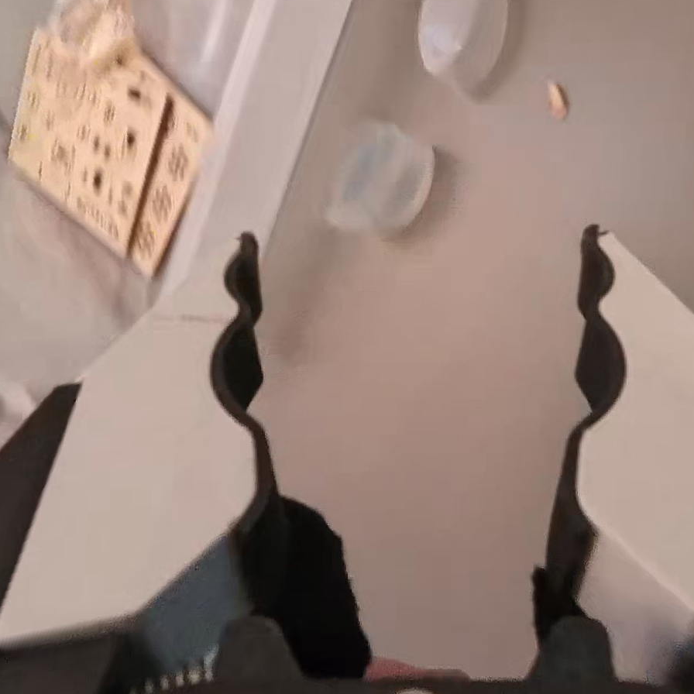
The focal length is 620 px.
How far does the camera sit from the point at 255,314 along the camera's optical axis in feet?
0.44

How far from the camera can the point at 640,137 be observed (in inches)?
7.21

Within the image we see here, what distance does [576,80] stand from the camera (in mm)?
196

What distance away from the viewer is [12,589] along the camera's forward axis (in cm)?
7.0

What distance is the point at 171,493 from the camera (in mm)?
78

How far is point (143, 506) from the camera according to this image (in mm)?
77

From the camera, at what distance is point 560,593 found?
0.678ft

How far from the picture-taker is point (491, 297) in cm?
22.1

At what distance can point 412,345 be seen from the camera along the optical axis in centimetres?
24.5

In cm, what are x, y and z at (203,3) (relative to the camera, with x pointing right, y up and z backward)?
(-7.2, 18.0, -32.1)

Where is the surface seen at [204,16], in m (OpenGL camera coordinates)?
(-0.071, 0.174, -0.322)
